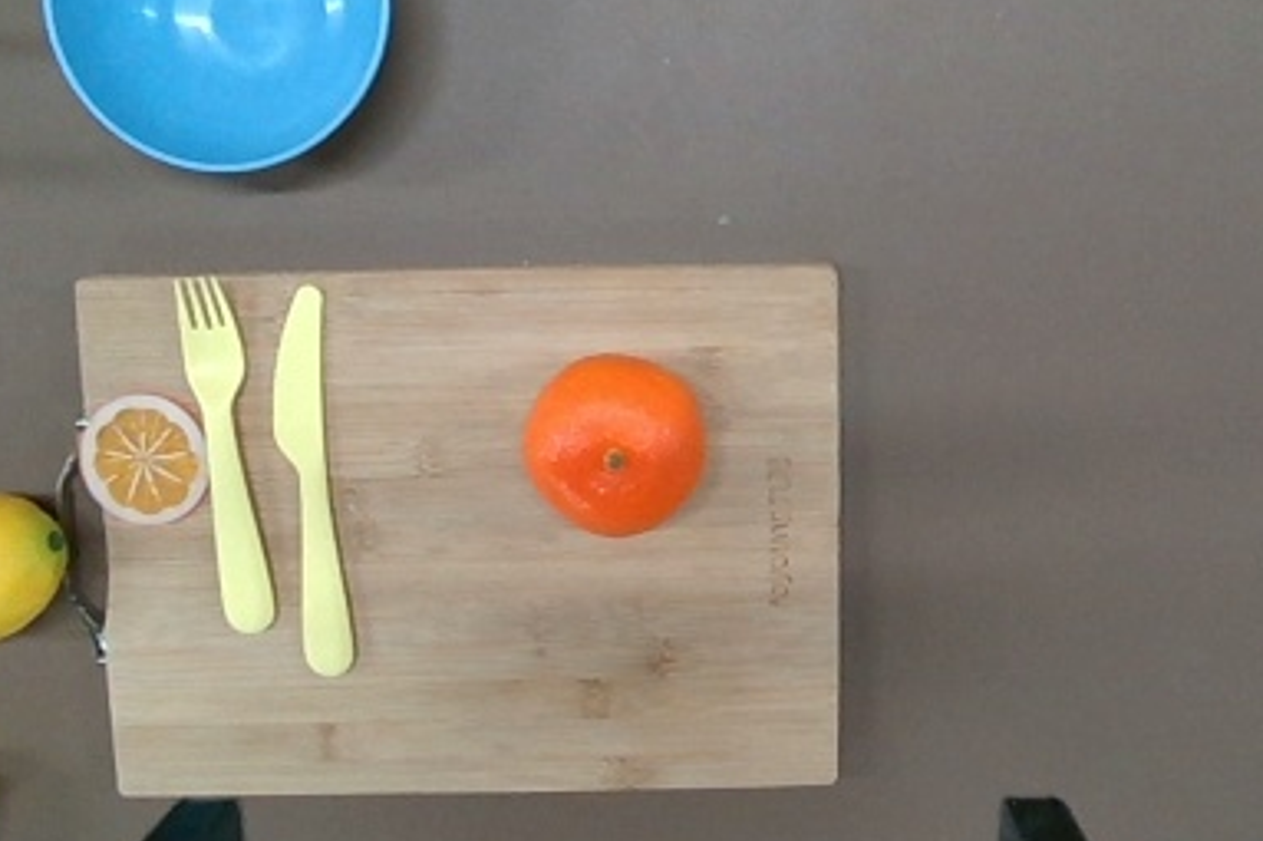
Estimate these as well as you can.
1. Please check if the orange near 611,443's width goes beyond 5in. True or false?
False.
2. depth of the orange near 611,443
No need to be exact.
Somewhere near 50cm.
